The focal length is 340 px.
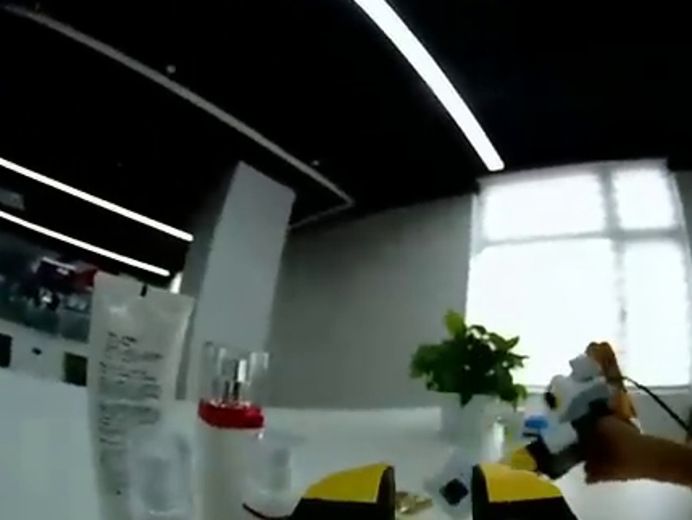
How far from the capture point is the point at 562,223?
226.0 cm

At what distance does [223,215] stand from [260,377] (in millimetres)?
2903

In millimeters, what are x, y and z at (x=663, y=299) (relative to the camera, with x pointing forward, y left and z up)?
(1539, -2087, -187)

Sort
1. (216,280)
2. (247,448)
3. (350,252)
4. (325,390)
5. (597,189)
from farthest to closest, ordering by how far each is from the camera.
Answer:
1. (350,252)
2. (325,390)
3. (216,280)
4. (597,189)
5. (247,448)

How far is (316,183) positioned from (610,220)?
278.4 cm

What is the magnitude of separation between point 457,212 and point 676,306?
6.492ft

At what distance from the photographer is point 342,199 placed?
364.2cm

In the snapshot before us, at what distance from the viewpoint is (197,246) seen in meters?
3.005

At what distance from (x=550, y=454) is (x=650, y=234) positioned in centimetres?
250.0

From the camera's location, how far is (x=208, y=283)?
2702 millimetres

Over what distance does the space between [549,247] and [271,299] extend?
242.5 centimetres

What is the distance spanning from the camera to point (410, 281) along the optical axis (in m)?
2.933

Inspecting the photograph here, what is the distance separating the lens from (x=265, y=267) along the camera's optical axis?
10.249ft

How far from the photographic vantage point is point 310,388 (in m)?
3.220

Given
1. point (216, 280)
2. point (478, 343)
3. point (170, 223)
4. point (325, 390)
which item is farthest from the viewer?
point (170, 223)

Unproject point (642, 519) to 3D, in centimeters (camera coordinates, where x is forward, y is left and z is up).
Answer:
(18.0, -30.8, -27.9)

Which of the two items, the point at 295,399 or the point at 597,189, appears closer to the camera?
the point at 597,189

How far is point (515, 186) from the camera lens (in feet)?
8.686

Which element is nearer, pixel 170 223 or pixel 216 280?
pixel 216 280

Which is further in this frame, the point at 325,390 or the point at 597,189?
the point at 325,390

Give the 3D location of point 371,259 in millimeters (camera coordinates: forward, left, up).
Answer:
(3311, -249, 7)

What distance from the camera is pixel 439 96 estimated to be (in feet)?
6.234

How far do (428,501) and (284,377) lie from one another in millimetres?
3391
